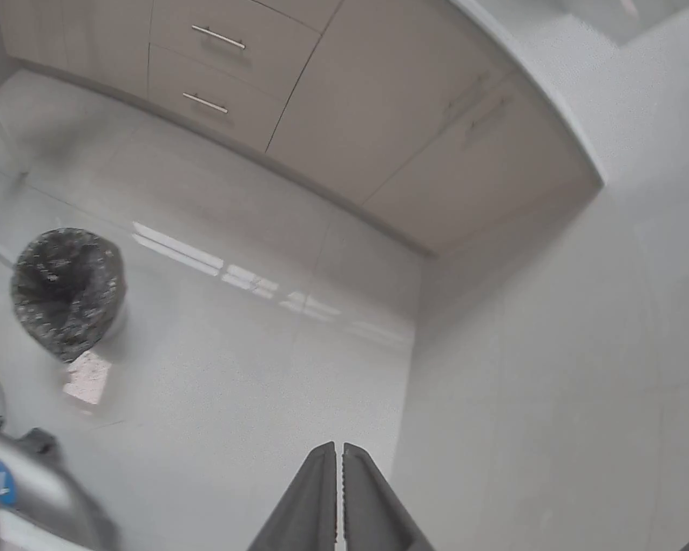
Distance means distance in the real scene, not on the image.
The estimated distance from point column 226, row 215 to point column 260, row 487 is 33.7 inches.
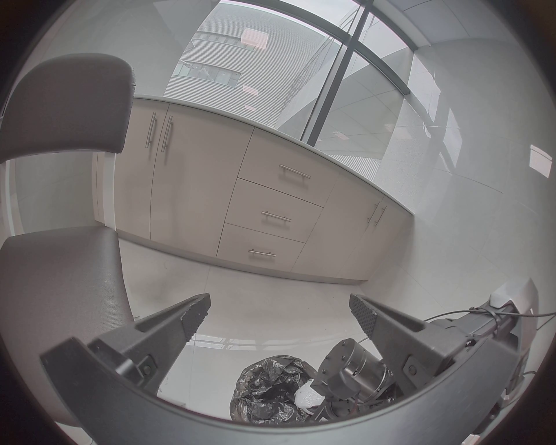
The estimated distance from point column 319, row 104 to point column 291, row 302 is 54.8 inches.
